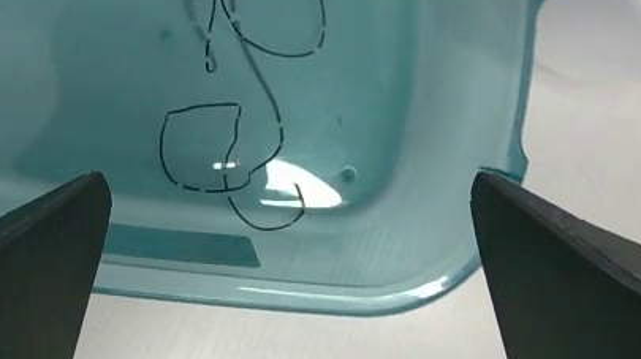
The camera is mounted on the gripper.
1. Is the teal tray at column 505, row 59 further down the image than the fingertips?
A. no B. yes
A.
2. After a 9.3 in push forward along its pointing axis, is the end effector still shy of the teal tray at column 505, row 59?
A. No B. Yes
A.
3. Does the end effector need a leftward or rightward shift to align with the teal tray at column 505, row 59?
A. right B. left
A.
